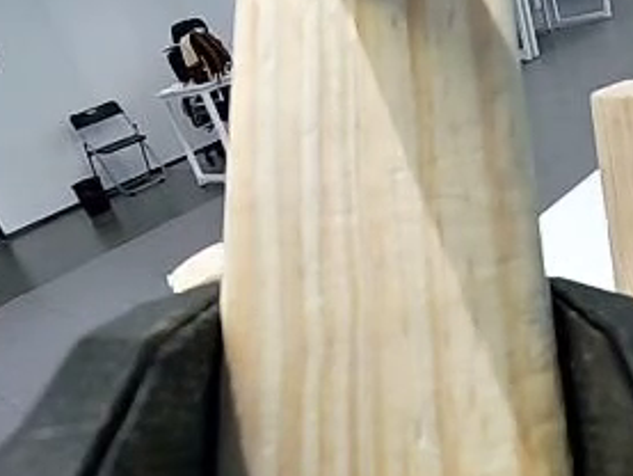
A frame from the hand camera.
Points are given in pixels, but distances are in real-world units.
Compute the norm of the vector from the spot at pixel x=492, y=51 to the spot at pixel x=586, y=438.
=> 5.0cm.
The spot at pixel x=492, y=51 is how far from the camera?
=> 8.9cm.
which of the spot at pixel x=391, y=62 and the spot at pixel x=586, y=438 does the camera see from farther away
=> The spot at pixel x=391, y=62.
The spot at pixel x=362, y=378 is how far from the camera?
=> 7.8cm.
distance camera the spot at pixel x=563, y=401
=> 7.3cm.
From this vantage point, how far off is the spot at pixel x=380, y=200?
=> 8.6cm.
